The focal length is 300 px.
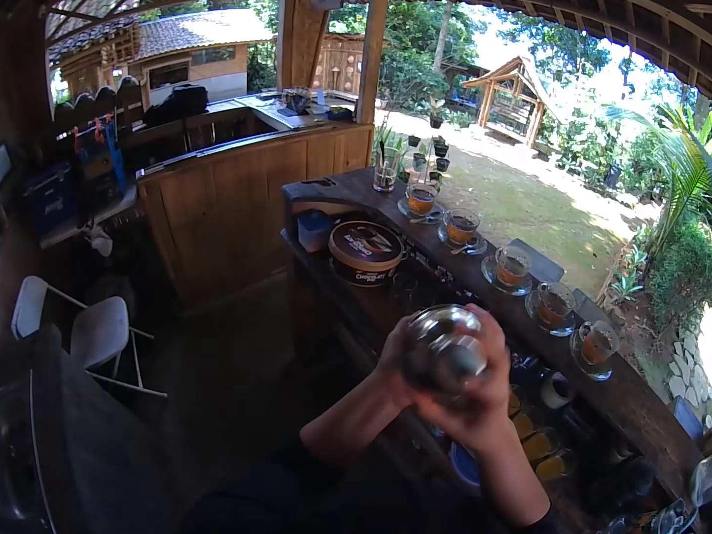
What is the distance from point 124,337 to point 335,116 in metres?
1.637

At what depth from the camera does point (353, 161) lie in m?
1.769

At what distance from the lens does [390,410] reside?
0.328 m

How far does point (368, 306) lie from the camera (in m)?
0.808

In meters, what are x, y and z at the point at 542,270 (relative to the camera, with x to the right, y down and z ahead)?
(0.825, 0.008, 1.161)

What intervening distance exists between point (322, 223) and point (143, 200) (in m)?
0.938

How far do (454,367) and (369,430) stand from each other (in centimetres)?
19.1

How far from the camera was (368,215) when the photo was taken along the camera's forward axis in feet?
3.530

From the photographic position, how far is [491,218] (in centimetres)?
376.8

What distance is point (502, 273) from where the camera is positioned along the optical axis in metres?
0.638

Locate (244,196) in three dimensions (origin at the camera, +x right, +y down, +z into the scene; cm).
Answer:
(-56.4, -35.8, 143.0)

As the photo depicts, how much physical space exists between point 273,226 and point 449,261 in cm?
120.8

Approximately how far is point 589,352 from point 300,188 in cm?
88.6

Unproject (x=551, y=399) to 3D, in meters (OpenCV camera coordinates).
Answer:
(0.466, 0.313, 0.561)

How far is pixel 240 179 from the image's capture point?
4.490 feet

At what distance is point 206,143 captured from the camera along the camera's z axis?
228.9 centimetres

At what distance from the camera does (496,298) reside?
63.9 centimetres
